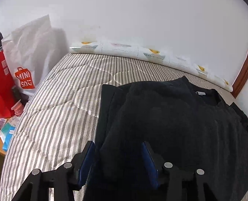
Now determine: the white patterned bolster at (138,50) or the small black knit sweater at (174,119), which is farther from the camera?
the white patterned bolster
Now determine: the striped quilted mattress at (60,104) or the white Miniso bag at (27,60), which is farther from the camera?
the white Miniso bag
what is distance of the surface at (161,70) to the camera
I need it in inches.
approx. 15.0 inches
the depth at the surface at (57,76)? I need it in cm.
approx. 25.2 centimeters
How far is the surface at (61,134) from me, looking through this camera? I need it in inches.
approx. 5.9 inches
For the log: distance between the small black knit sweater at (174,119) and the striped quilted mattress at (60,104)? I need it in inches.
approx. 8.3 inches
